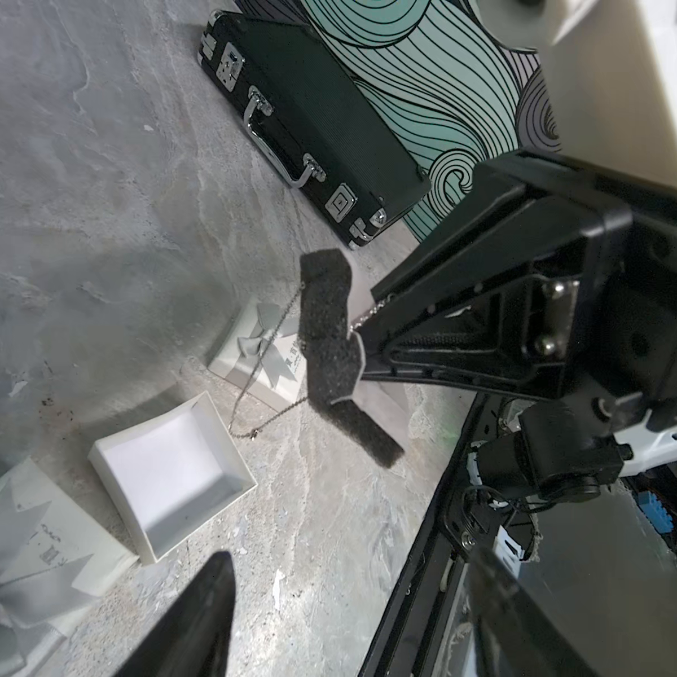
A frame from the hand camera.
Please report the left/right offset of the white box located at (172, 469) from the gripper. Round it. Use a full sentence. Answer: Measured left/right from the fingertips, the white box located at (172, 469) sits 0.12 metres left.
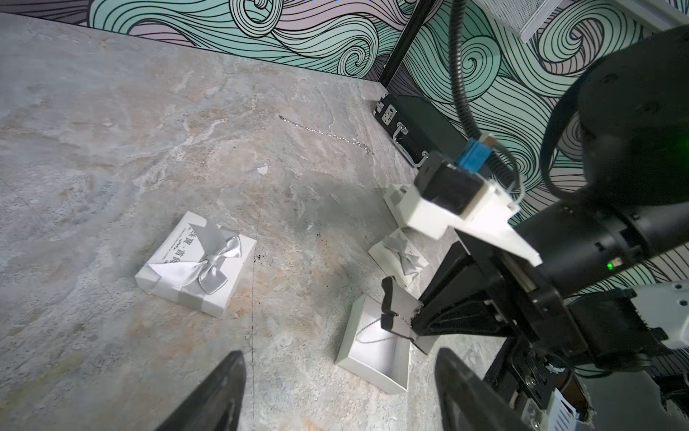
Please report the left/right offset of the grey bow located at (395, 244) from the gripper. Round it. Use a full sentence. Answer: Measured left/right from the fingertips, the grey bow located at (395, 244) sits 0.08 metres right.
